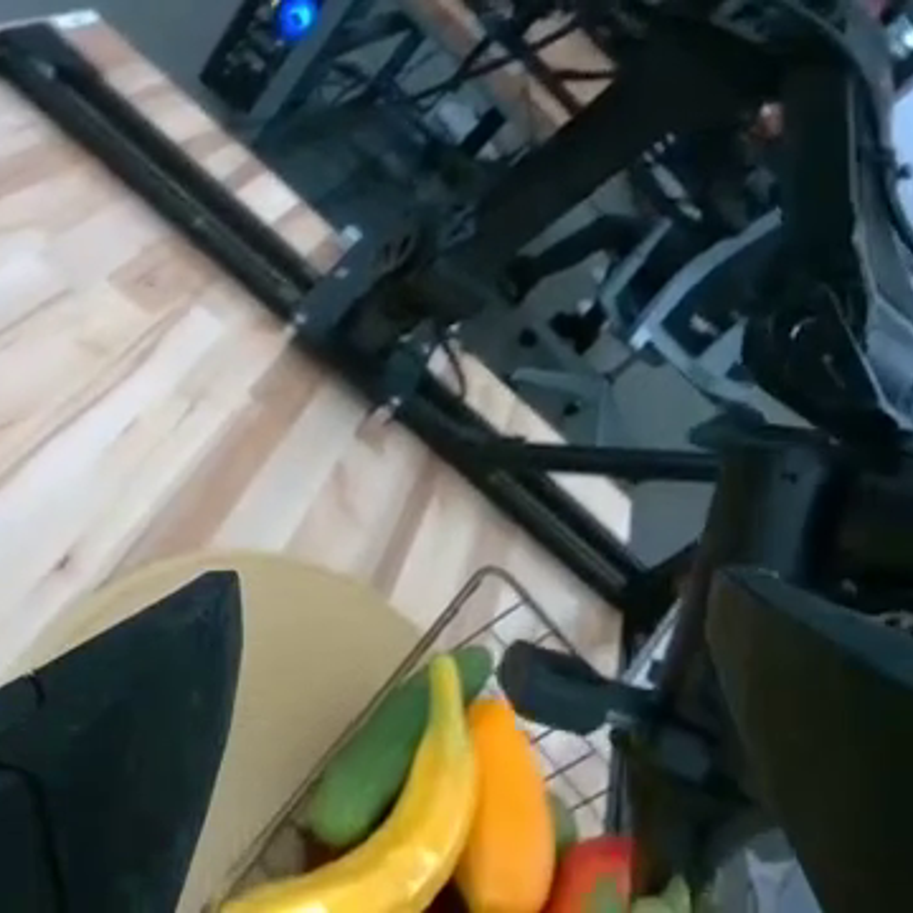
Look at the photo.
The TCP reaches the banana near (384,878) after a tool-frame translation of 1.8cm left, 22.3cm down and 16.5cm forward.
